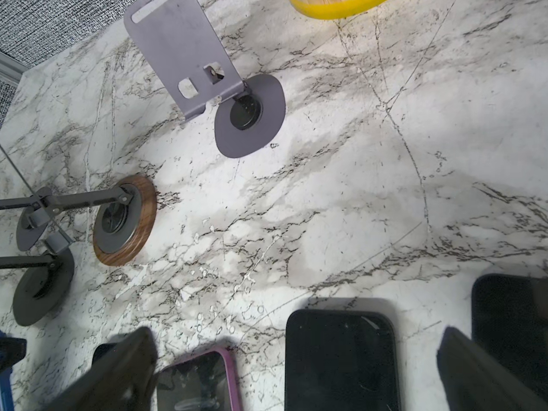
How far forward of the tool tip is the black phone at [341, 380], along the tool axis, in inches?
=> Around 2 in forward.
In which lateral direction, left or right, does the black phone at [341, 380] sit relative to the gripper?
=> I'd say right.
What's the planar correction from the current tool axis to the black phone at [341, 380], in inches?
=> The gripper should go 1 in right and 4 in down.
